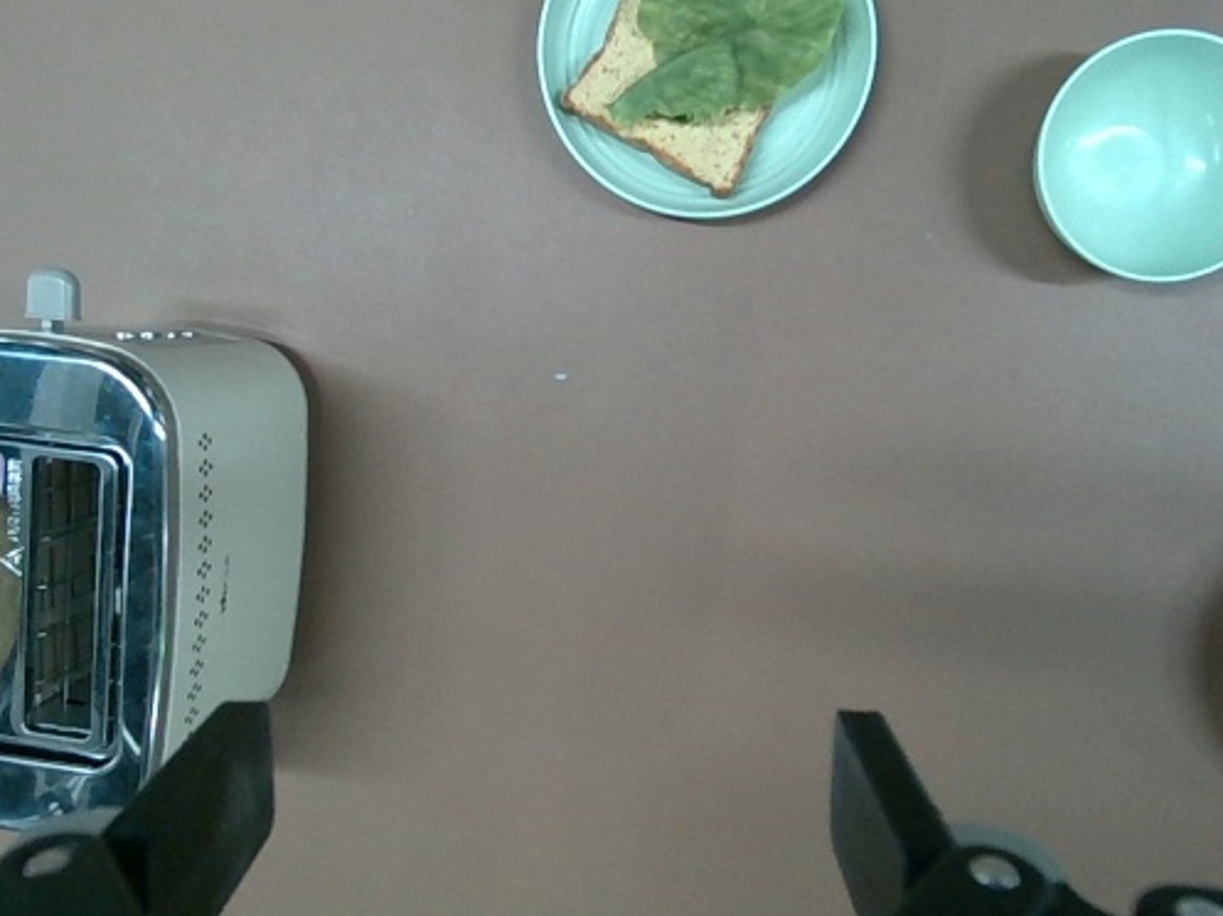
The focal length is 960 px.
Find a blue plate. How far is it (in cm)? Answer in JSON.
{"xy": [815, 119], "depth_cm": 56.9}
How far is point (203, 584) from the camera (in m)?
0.491
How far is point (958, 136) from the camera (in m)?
0.573
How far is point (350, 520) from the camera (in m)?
0.629
